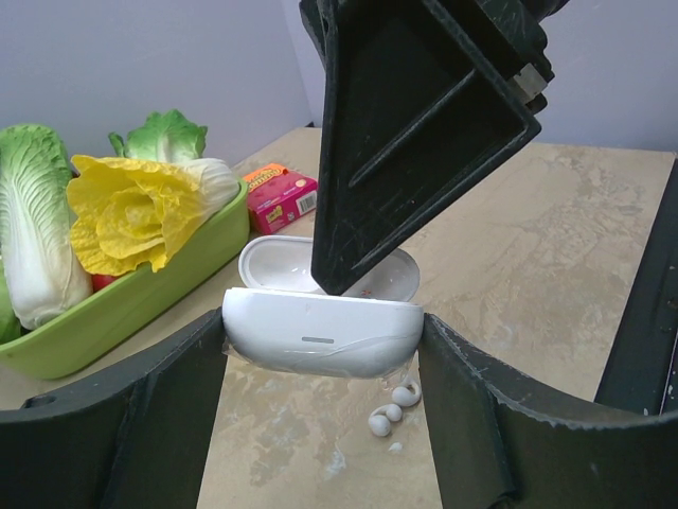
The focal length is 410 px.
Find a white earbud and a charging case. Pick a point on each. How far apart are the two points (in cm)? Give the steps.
White earbud: at (387, 414), depth ≈ 32.4 cm
Charging case: at (283, 323), depth ≈ 12.9 cm
Difference across the image ≈ 11.4 cm
Depth difference = 32.4 − 12.9 = 19.5 cm
Total distance = √(difference across the image² + depth difference²) = √(11.4² + 19.5²) = 22.6 cm
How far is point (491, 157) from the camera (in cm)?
11.9
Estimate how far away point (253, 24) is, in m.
0.79
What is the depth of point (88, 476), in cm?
6.6
